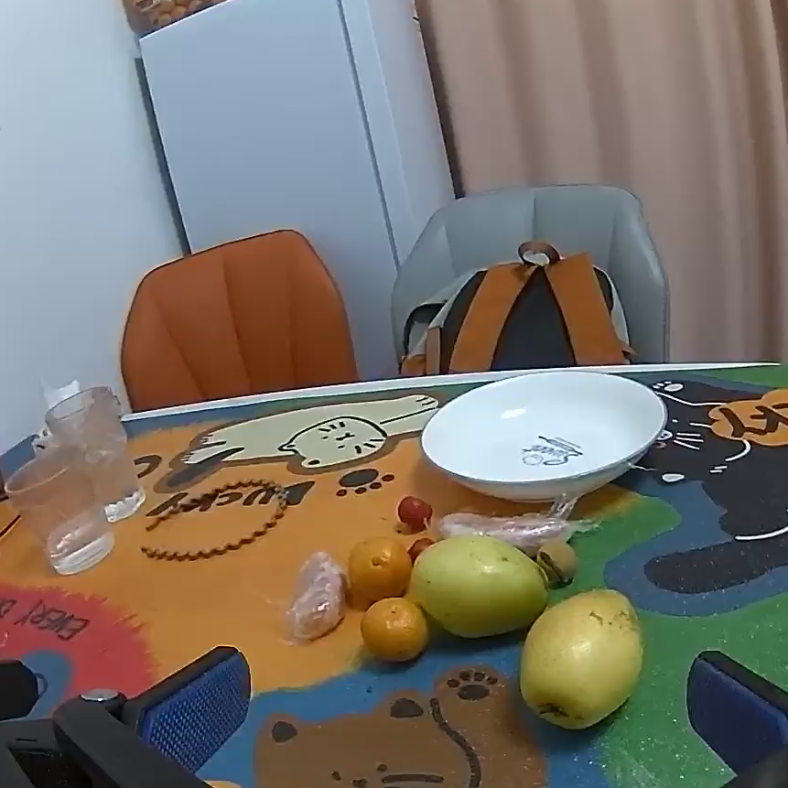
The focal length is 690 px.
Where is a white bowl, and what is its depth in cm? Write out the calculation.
Position in the image: (555, 433)
Edges: (421, 436), (655, 436)
Apparent size = 655 - 421 = 234 px
Real size ≈ 19.8 cm
Distance from the camera = focal length · real size / apparent size = 690 · 19.8 / 234 = 58.4 cm
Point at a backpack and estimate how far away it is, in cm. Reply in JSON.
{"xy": [549, 313], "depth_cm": 100.0}
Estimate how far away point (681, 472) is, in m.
0.538
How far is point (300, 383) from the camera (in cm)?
136.9
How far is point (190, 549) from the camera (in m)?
0.569
